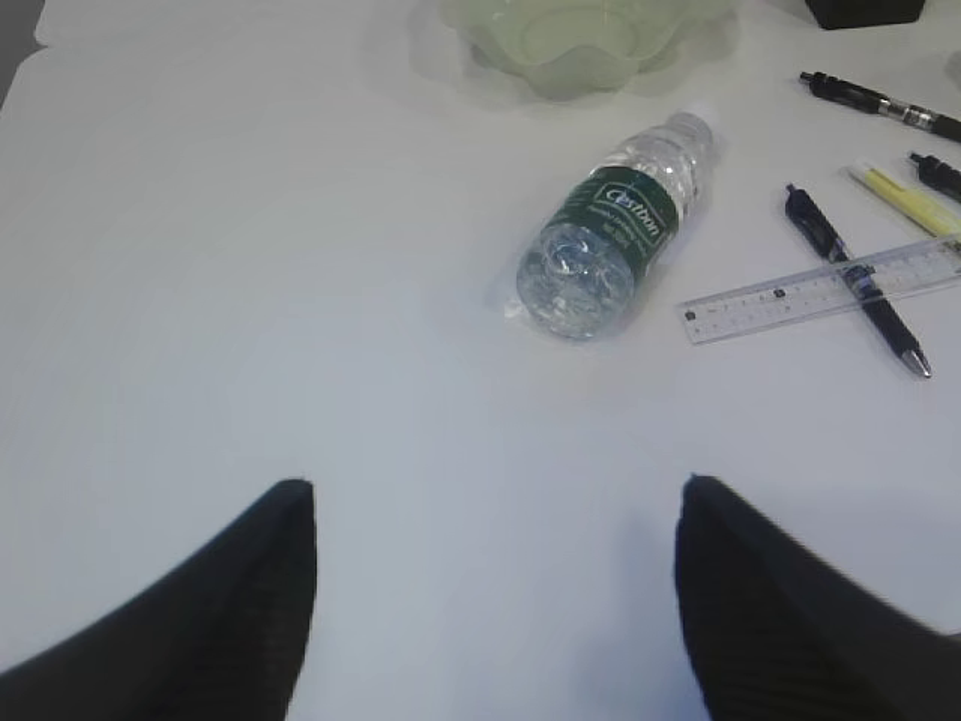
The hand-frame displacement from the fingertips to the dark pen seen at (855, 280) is 8 inches right, 2 inches down and 12 inches forward.
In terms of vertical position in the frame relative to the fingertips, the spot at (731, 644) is further down.
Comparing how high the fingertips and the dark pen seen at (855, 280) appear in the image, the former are lower.
